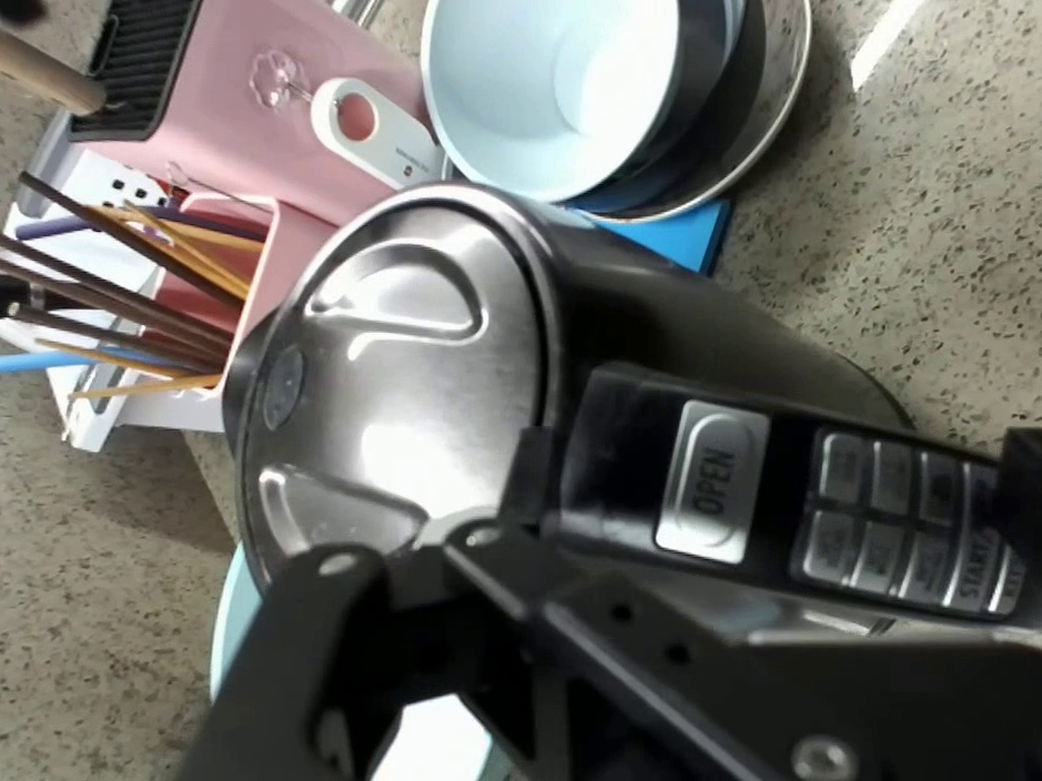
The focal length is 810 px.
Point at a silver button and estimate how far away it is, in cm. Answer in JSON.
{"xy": [720, 440], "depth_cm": 15.7}
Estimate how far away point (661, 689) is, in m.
0.080
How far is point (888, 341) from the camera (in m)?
0.380
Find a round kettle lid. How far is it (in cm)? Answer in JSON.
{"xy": [395, 402], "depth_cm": 18.9}
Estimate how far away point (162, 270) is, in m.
0.414
